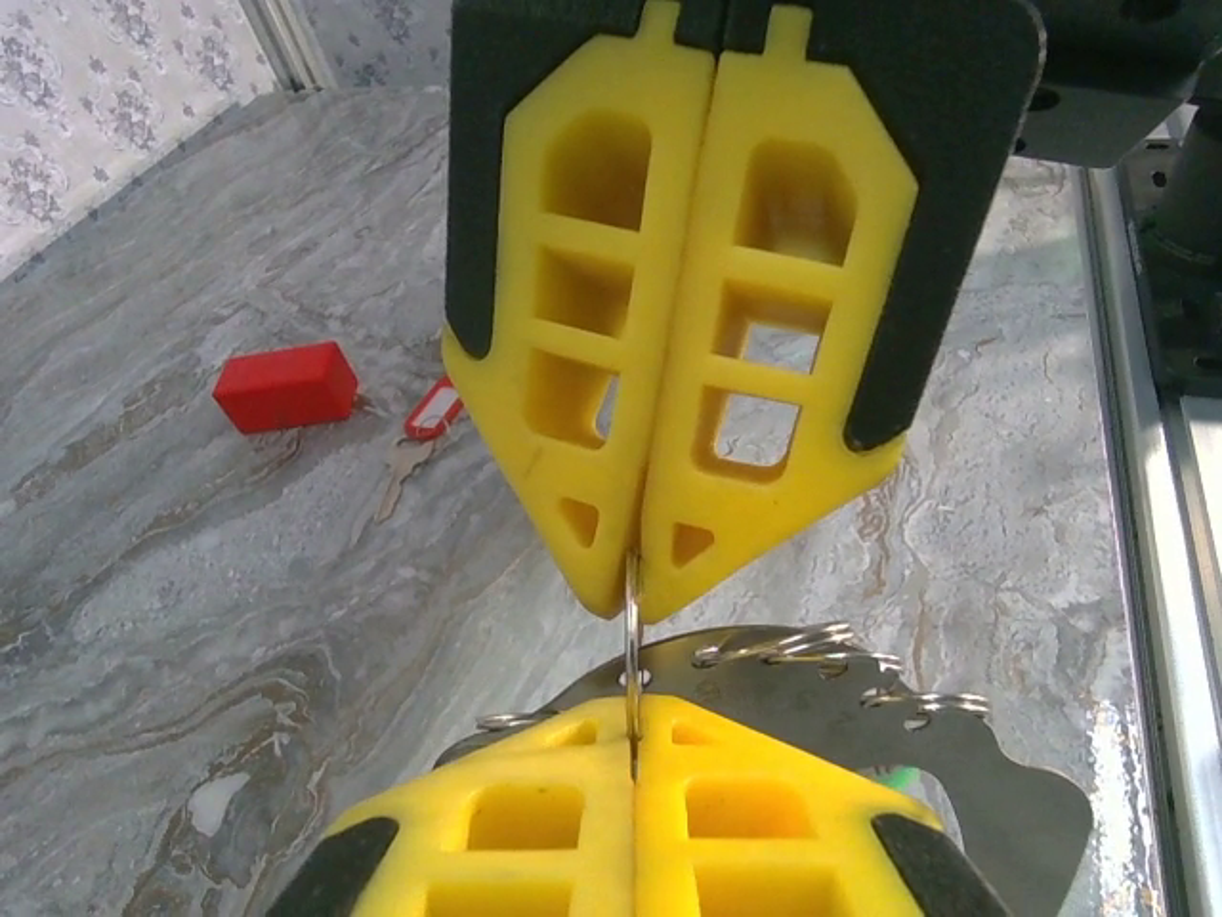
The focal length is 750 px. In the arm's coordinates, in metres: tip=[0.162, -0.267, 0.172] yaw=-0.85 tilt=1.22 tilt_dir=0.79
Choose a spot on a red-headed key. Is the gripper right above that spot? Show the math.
Red-headed key: at (424, 419)
Where the gripper would land: below the image
Offset right in the image ≈ -0.128 m
Offset up in the image ≈ 0.231 m
Image right, in the arm's axes = (cos(yaw), sin(yaw)) = (cos(-0.85), sin(-0.85)) = (0.660, -0.751)
Image up, in the arm's axes = (-sin(yaw), cos(yaw)) = (0.751, 0.660)
Move = offset right · image right + offset up · image up = -0.128 · (0.660, -0.751) + 0.231 · (0.751, 0.660) = (0.089, 0.249) m
Goal = tip + move = (0.162, -0.267) + (0.089, 0.249) = (0.251, -0.018) m
Length of the move = √(0.089² + 0.249²) = 0.264 m
Lined up (within 0.02 m)? 0.264 ≥ 0.02, so no
